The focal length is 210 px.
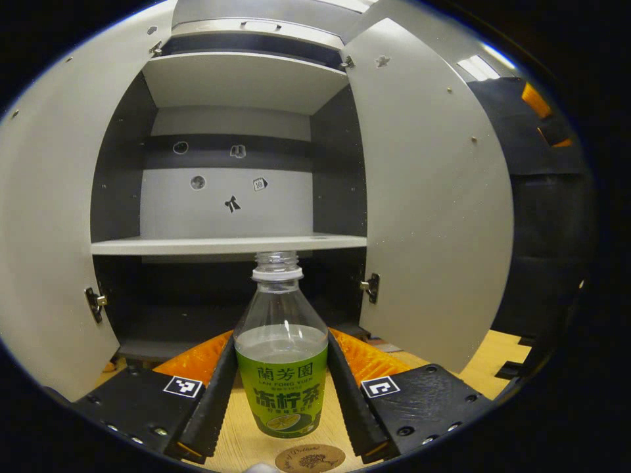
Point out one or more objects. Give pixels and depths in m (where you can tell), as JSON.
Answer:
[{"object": "round coaster", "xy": [310, 458]}, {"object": "open cabinet", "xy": [231, 197], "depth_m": 0.519}]

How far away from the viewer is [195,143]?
17.75 inches

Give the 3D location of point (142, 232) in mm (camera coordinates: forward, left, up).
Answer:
(413, 440, 13)

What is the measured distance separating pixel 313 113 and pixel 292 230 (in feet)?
1.405

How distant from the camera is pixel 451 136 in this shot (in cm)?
20.2

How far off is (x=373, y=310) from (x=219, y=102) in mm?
699

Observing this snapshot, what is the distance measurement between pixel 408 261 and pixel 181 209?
0.522 metres

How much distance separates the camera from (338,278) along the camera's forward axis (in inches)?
18.73

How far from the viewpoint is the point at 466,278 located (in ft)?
0.672

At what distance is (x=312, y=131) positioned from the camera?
58.3cm

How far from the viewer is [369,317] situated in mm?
367

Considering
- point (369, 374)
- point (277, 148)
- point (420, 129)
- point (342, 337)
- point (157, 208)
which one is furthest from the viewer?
point (277, 148)

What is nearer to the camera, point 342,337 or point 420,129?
point 342,337

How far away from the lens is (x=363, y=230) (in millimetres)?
404

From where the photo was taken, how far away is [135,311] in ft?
1.094

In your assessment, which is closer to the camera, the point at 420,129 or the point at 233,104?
the point at 420,129

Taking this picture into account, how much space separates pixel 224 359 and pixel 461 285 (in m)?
0.261

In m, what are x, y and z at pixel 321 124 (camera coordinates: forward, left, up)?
(0.532, -0.028, 0.363)
